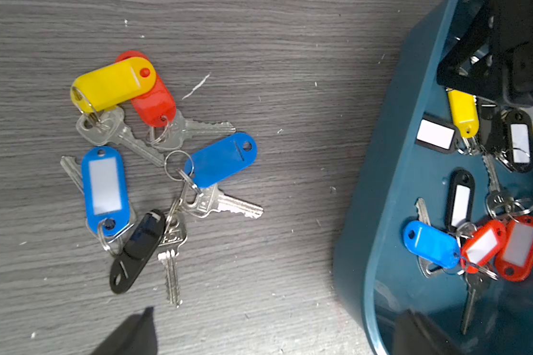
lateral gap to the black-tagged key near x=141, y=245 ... Left 7 centimeters
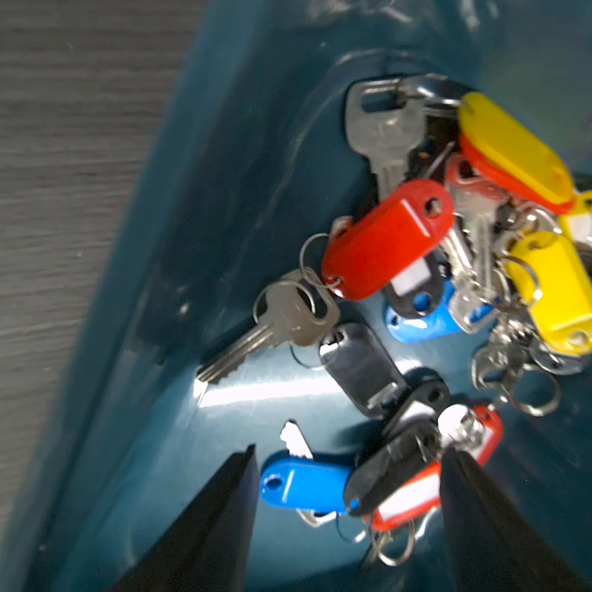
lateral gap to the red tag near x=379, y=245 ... Right 1 centimeter
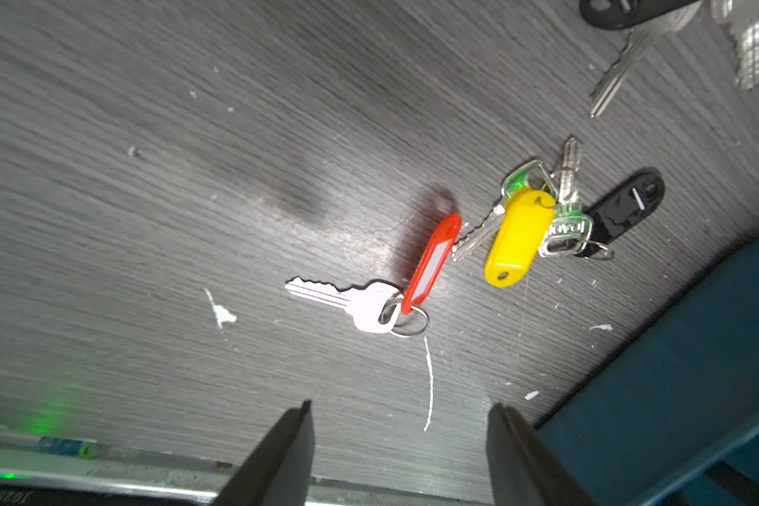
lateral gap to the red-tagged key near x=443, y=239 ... Right 2 centimeters
